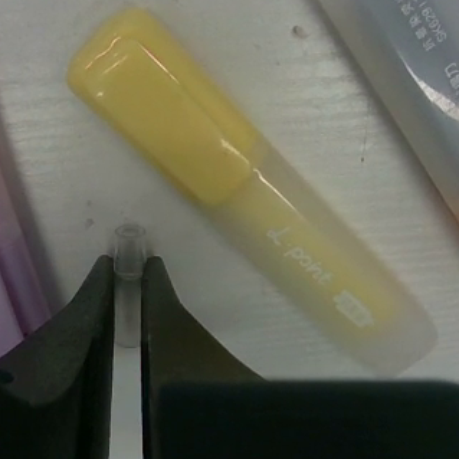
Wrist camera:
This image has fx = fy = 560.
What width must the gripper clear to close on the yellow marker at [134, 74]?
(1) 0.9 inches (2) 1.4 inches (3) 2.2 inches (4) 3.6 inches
(1) 0.9 inches
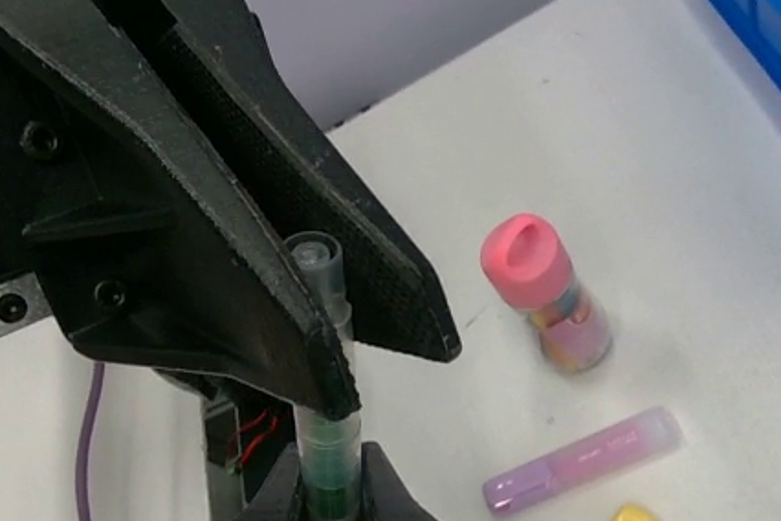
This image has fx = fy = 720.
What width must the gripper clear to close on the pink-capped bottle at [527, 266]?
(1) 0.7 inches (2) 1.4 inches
(2) 1.4 inches
